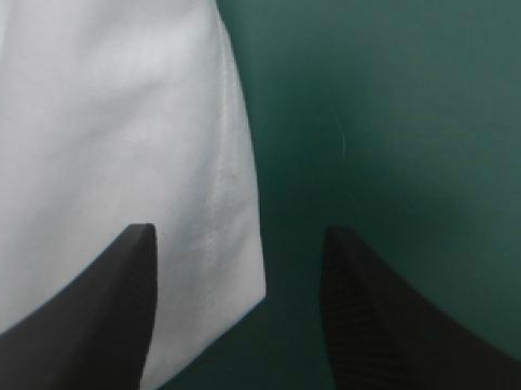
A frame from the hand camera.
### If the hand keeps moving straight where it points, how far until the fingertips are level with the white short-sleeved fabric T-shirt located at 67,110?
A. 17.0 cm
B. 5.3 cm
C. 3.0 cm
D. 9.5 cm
B

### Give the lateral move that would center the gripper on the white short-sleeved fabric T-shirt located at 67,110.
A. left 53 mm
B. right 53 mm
A

